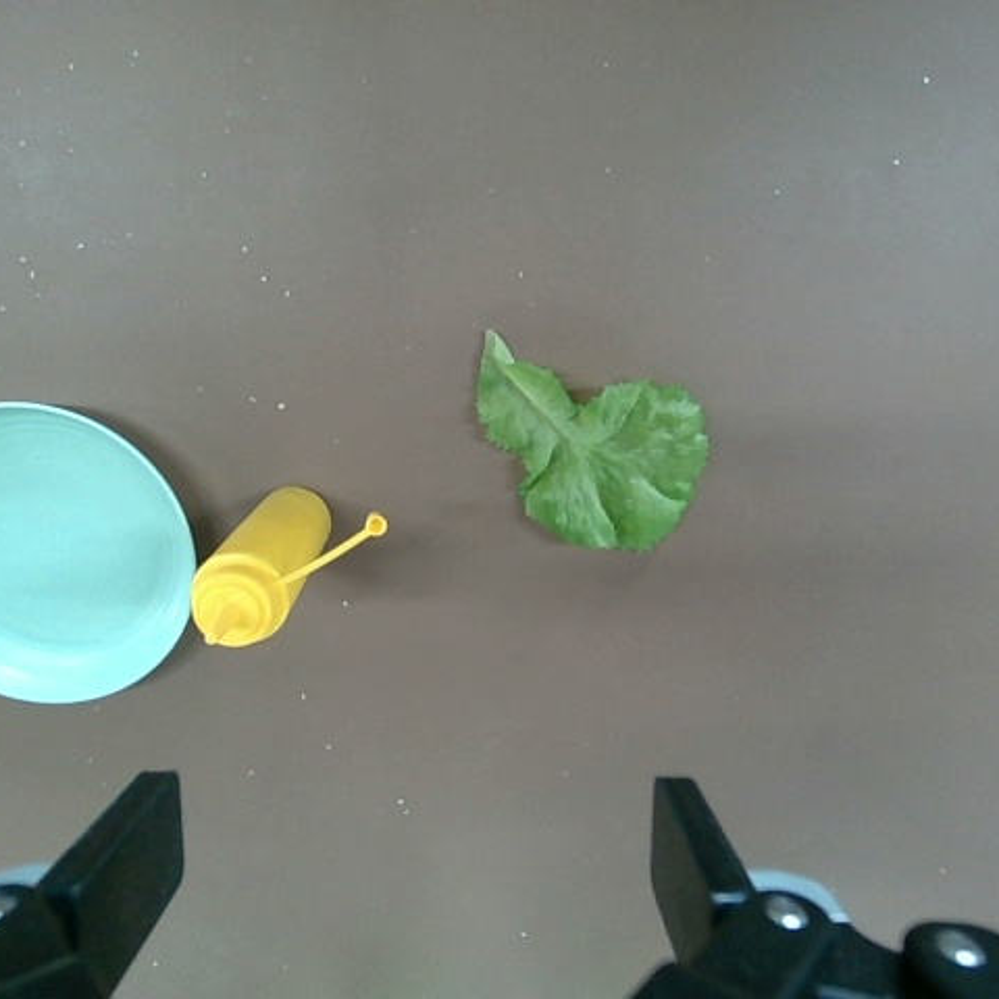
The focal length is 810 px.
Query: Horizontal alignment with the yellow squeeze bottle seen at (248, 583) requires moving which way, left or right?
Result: left
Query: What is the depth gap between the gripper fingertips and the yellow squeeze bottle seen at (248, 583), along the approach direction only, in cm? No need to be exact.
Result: 22
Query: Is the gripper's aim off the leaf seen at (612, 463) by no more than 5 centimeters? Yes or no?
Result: No
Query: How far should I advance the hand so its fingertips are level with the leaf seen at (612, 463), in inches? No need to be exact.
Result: 14
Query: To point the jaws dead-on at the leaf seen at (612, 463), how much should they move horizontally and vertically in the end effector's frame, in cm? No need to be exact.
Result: right 10, up 4
